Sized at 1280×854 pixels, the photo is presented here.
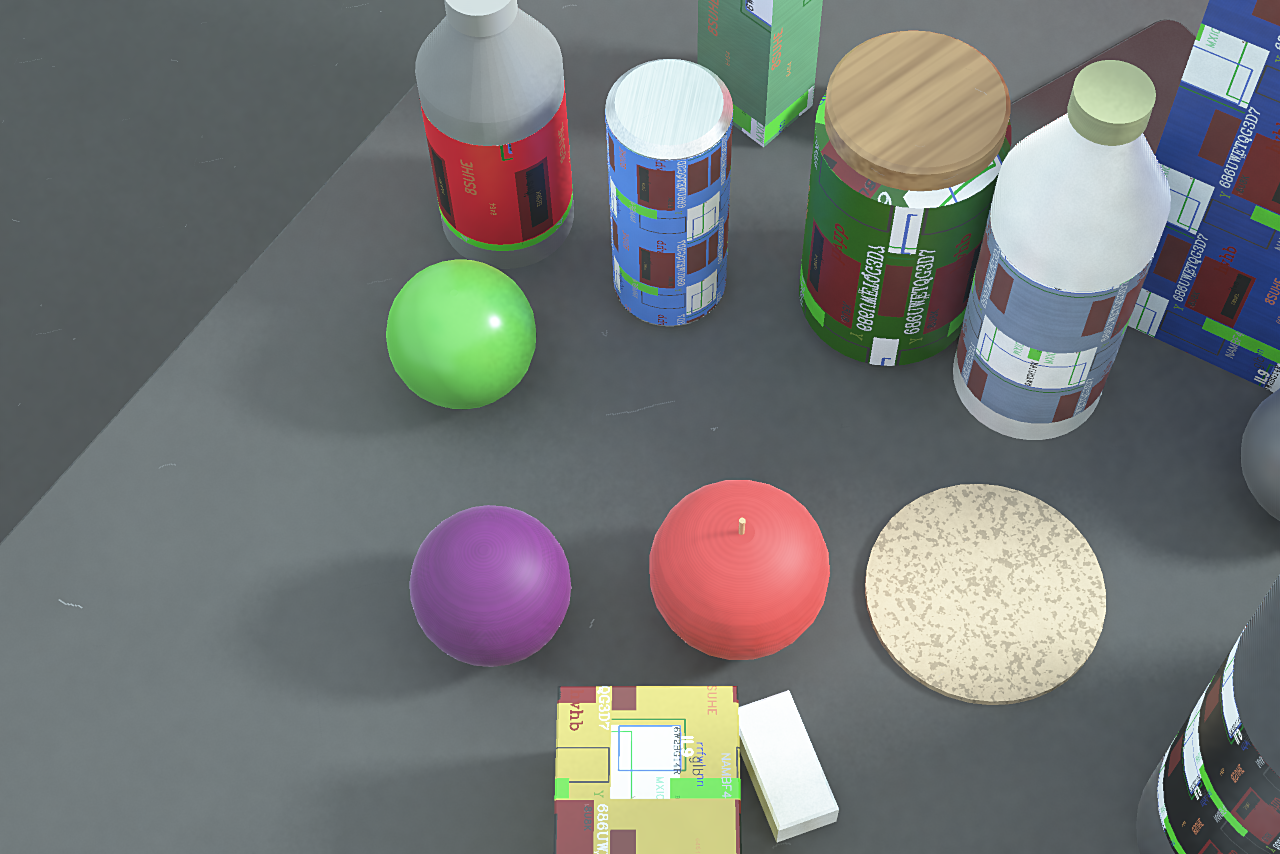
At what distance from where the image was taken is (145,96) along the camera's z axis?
1.760m

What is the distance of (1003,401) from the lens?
0.844m

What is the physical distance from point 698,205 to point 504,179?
95 millimetres

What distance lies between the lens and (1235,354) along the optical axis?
86.7 cm

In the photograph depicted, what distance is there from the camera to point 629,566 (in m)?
0.836

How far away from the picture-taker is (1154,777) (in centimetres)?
75.7

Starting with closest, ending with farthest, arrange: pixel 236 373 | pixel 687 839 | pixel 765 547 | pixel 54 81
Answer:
pixel 687 839 → pixel 765 547 → pixel 236 373 → pixel 54 81

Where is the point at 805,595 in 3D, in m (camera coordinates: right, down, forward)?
(0.066, 0.068, 0.771)

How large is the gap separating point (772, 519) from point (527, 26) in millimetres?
235

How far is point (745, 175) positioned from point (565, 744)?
0.336m

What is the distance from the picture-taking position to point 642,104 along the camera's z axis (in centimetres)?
79.2

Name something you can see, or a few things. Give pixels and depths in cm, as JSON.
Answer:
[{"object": "bottle", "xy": [1063, 259], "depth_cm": 74.4}, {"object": "can", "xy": [669, 189], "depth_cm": 80.1}]

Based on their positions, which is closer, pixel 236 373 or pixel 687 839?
pixel 687 839

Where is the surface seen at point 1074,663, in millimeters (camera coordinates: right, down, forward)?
(182, 99, 806)

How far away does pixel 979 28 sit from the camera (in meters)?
0.984

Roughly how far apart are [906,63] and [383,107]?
103.4 centimetres

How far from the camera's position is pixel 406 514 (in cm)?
85.0
